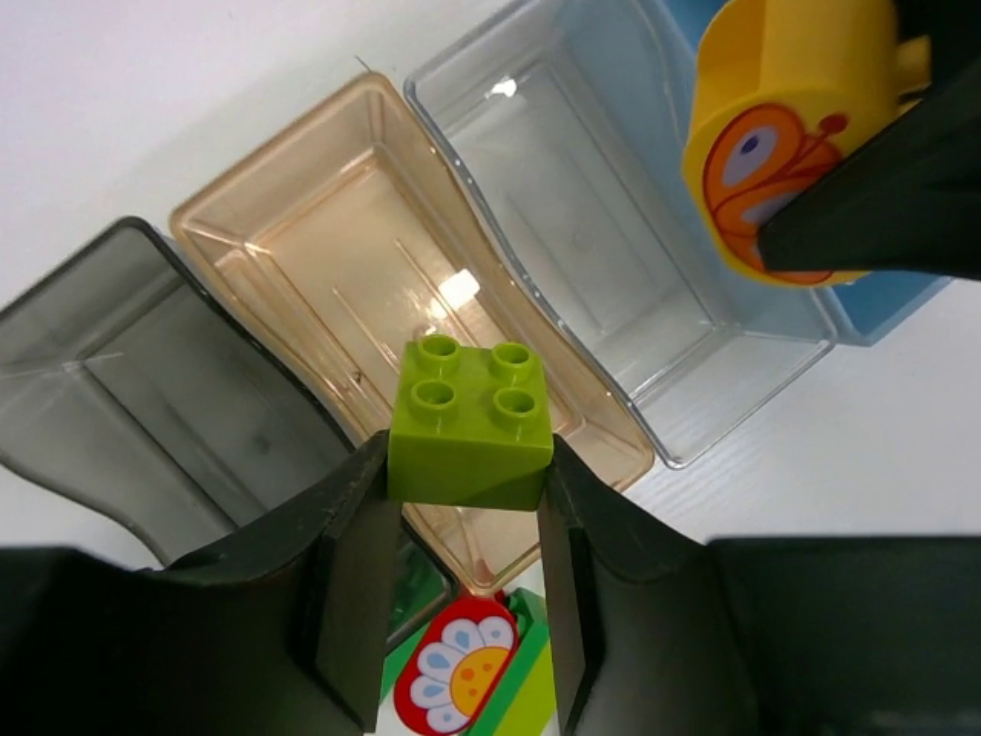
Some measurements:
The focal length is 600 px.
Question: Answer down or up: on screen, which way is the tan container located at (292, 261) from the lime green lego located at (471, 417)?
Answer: Up

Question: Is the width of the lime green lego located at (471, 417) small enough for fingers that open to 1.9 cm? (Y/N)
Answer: N

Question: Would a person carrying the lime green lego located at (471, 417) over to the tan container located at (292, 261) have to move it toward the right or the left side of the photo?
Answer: Left

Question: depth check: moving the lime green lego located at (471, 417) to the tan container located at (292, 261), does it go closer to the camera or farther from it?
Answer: Farther

